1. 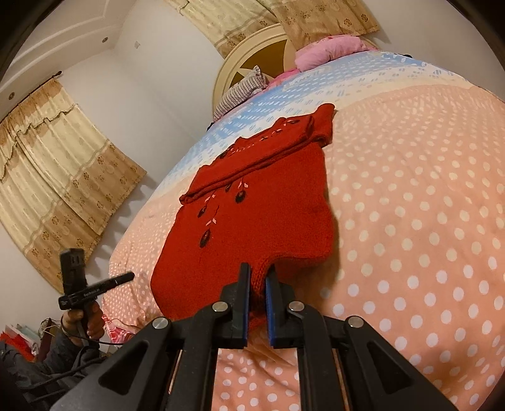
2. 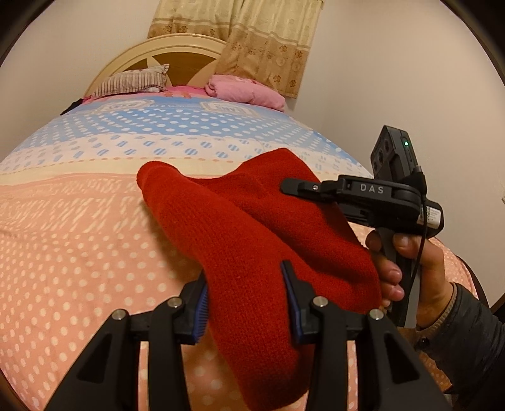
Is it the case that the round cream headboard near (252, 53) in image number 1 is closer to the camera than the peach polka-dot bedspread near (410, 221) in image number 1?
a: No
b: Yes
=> a: No
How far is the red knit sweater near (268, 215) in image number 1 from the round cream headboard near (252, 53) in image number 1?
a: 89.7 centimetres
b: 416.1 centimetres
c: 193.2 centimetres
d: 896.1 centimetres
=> c: 193.2 centimetres
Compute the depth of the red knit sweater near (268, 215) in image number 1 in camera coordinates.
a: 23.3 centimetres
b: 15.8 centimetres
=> a: 23.3 centimetres
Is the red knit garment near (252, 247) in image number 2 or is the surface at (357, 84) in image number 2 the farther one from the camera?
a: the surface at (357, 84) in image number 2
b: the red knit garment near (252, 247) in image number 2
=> a: the surface at (357, 84) in image number 2
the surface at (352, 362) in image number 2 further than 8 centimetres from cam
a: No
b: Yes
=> b: Yes
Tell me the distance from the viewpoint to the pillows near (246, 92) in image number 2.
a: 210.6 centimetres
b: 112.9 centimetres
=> b: 112.9 centimetres
